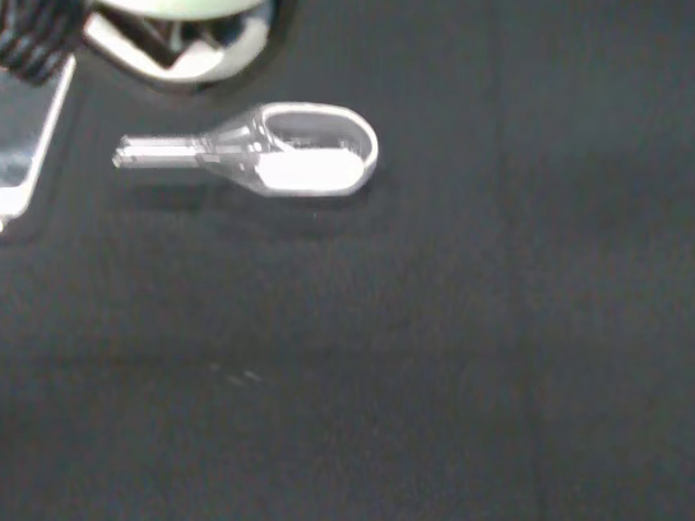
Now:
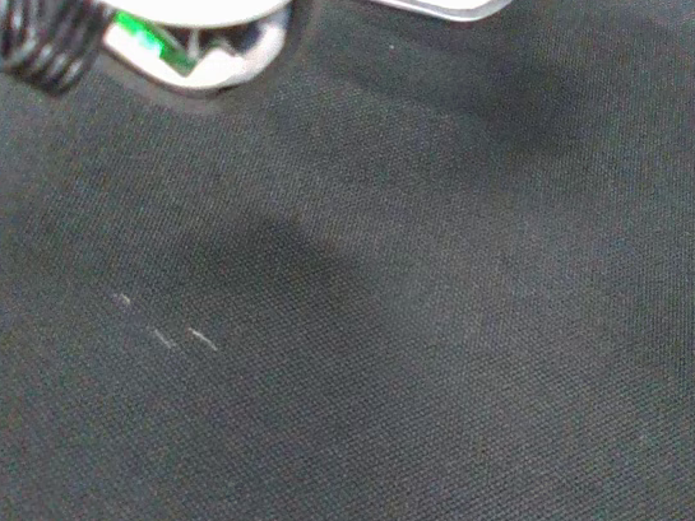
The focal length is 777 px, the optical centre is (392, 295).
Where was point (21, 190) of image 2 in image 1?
[158, 330]
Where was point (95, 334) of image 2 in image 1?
[207, 386]
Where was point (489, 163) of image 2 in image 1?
[376, 261]
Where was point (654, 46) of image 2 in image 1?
[454, 176]
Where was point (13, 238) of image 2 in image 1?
[160, 353]
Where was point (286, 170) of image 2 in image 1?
[277, 289]
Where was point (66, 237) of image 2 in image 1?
[184, 346]
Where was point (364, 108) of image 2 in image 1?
[309, 249]
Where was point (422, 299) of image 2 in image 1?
[354, 335]
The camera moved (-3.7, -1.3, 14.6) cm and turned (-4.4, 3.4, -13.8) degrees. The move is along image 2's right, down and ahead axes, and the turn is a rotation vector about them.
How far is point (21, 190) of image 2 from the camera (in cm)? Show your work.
Same point in image 1: (158, 330)
Lens distortion: small
Without the rotation = (158, 330) rotated by (4.4, -3.4, 13.8) degrees = (112, 207)
Parallax in x = 112 − 21 = 91 px
Pixels from centre = 112 − 392 = -280 px
Depth = (focal length × move right − pixels from centre × move ahead) ÷ parallax = (777 × (-3.7) − (-280) × 14.6) ÷ 91 = (-2874.9 − (-4088)) ÷ 91 = 1213.1 ÷ 91 = 13.3 cm
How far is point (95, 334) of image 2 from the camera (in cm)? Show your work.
Same point in image 1: (207, 386)
Lens distortion: small
Without the rotation = (207, 386) rotated by (4.4, -3.4, 13.8) degrees = (149, 275)
Parallax in y = 275 − 334 = -59 px
Pixels from centre = 275 − 295 = -20 px
Depth = (focal length × move down − pixels from centre × move ahead) ÷ parallax = (777 × (-1.3) − (-20) × 14.6) ÷ (-59) = (-1010.1 − (-292)) ÷ (-59) = -718.1 ÷ (-59) = 12.2 cm
